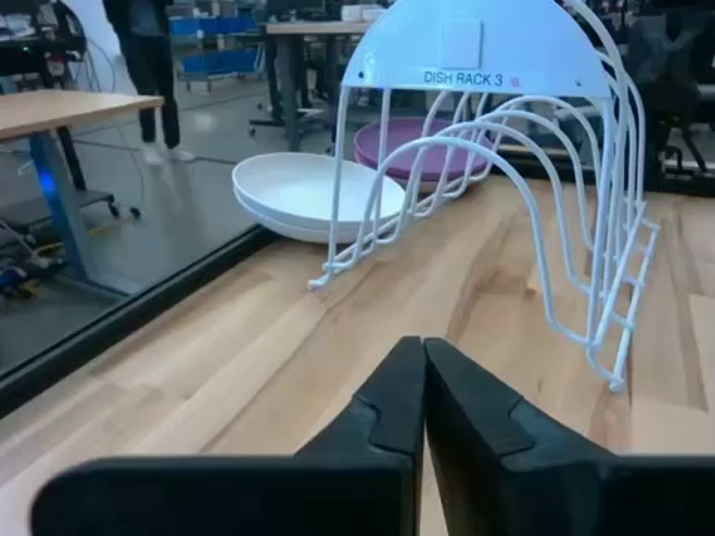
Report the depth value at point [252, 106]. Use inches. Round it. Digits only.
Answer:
206
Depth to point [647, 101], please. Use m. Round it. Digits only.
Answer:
0.58
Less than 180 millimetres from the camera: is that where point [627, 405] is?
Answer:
no
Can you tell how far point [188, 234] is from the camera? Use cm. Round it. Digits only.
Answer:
267
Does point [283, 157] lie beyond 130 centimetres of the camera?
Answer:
no
